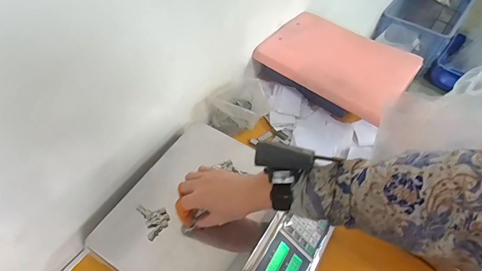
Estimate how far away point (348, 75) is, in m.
0.725
